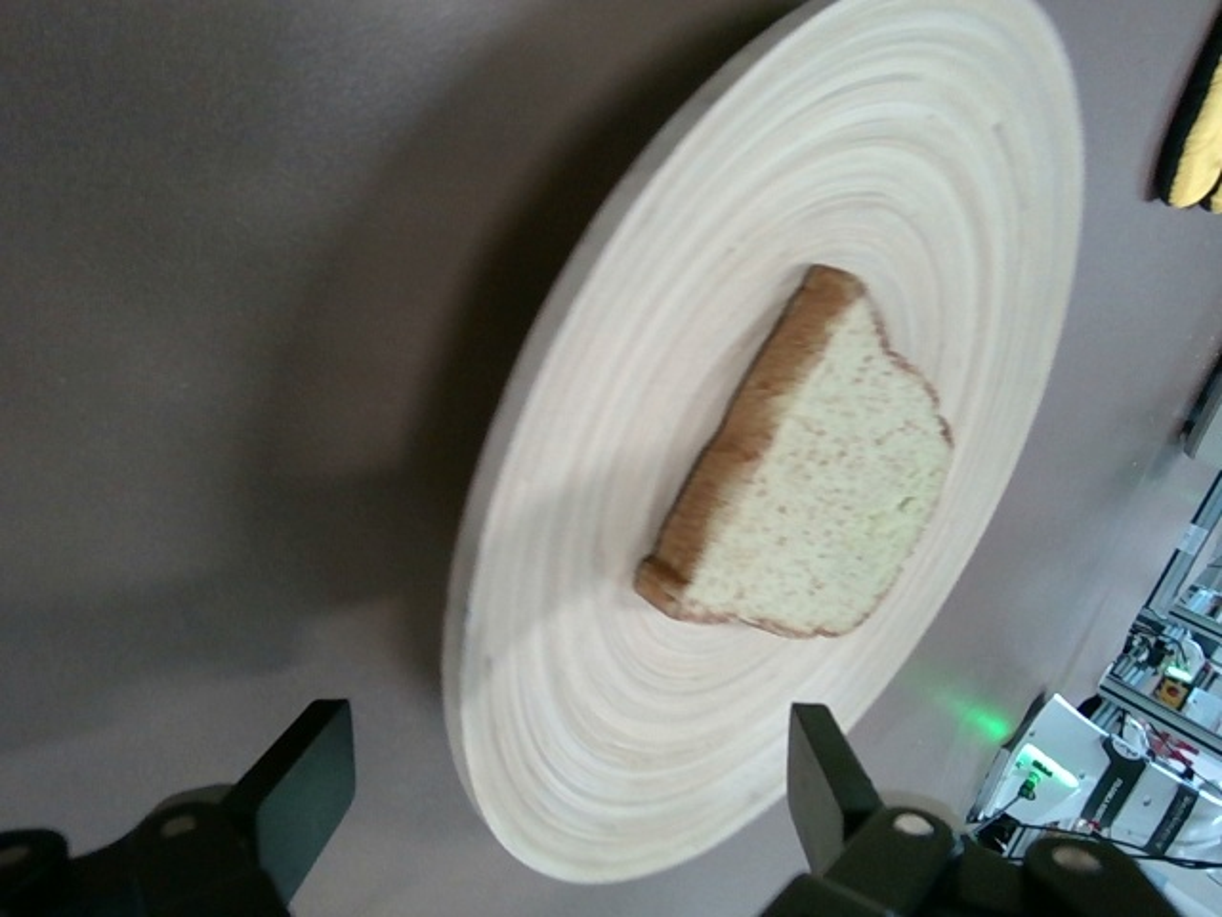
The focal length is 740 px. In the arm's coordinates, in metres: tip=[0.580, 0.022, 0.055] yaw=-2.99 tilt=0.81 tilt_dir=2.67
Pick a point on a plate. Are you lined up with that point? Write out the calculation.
Plate: at (917, 193)
Spot straight below the gripper: (493, 669)
Offset right in the picture ≈ 0.181 m
Offset up in the picture ≈ 0.091 m
Picture right, in the arm's axes = (cos(yaw), sin(yaw)) = (cos(-2.99), sin(-2.99)) = (-0.989, -0.151)
Picture up, in the arm's axes = (-sin(yaw), cos(yaw)) = (0.151, -0.989)
Move = offset right × picture right + offset up × picture up = 0.181 × (-0.989, -0.151) + 0.091 × (0.151, -0.989) = (-0.165, -0.117) m
Goal = tip + move = (0.580, 0.022) + (-0.165, -0.117) = (0.415, -0.095) m
Distance to move = √((-0.165)² + (-0.117)²) = 0.202 m
Lined up (within 0.02 m)? 0.202 ≥ 0.02, so no
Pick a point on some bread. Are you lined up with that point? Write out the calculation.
Bread: at (821, 480)
Spot straight below the gripper: (493, 669)
Offset right in the picture ≈ 0.134 m
Offset up in the picture ≈ 0.002 m
Picture right, in the arm's axes = (cos(yaw), sin(yaw)) = (cos(-2.99), sin(-2.99)) = (-0.989, -0.151)
Picture up, in the arm's axes = (-sin(yaw), cos(yaw)) = (0.151, -0.989)
Move = offset right × picture right + offset up × picture up = 0.134 × (-0.989, -0.151) + 0.002 × (0.151, -0.989) = (-0.132, -0.022) m
Goal = tip + move = (0.580, 0.022) + (-0.132, -0.022) = (0.448, 0.000) m
Distance to move = √((-0.132)² + (-0.022)²) = 0.134 m
Lined up (within 0.02 m)? 0.134 ≥ 0.02, so no
